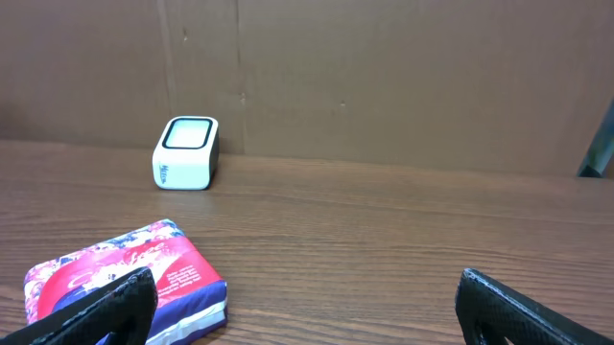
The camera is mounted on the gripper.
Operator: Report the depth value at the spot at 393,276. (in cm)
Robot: Its depth is about 35.2 cm.
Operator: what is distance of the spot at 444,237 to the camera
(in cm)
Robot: 42.2 cm.
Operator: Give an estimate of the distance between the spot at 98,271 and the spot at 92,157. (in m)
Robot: ~0.441 m
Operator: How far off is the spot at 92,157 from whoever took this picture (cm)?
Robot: Roughly 61.0 cm from the viewpoint.
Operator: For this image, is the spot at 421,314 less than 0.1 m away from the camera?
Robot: No
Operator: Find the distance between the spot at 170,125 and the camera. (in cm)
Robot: It's roughly 53.9 cm from the lens.
